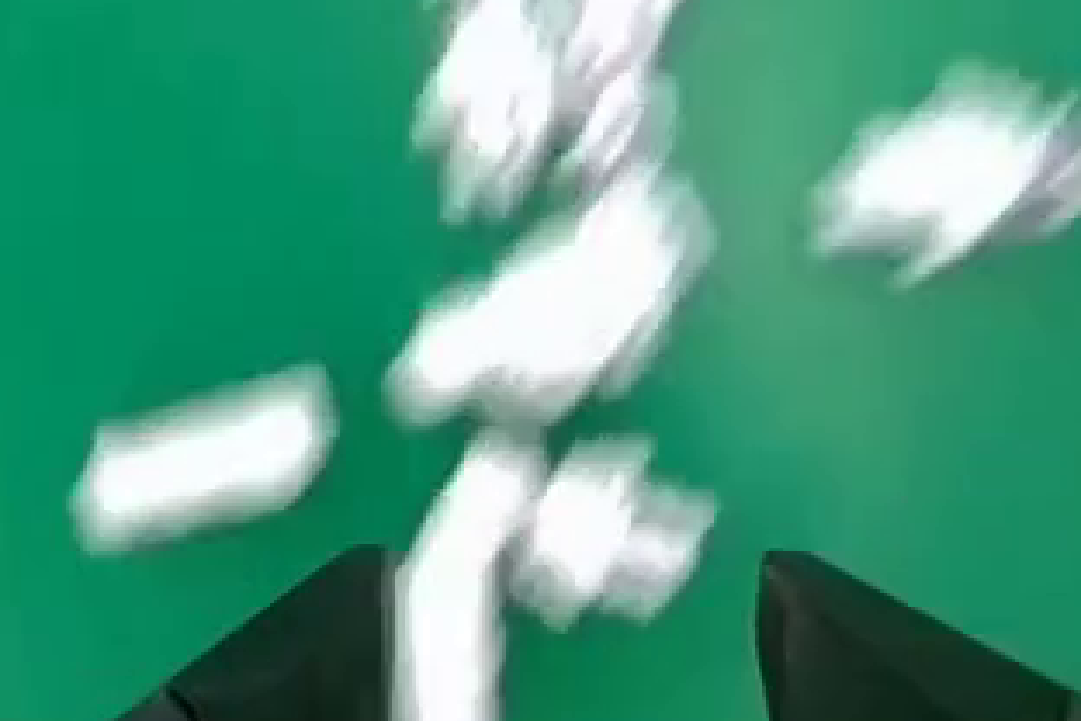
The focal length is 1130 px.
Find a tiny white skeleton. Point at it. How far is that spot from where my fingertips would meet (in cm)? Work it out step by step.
Where the fingertips would meet: at (578, 596), depth ≈ 10.9 cm
Tiny white skeleton: at (975, 171), depth ≈ 17.5 cm
Forward = object depth − fingertip depth = 17.5 − 10.9 = 6.6 cm
Right of the fingertips ≈ 6.8 cm
Down from the fingertips ≈ -5.5 cm
Total distance = √(forward² + right² + down²) = √(6.6² + 6.8² + (-5.5)²) = 11.0 cm
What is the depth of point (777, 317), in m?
0.178
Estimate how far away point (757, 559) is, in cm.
17.8
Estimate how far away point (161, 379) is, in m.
0.185
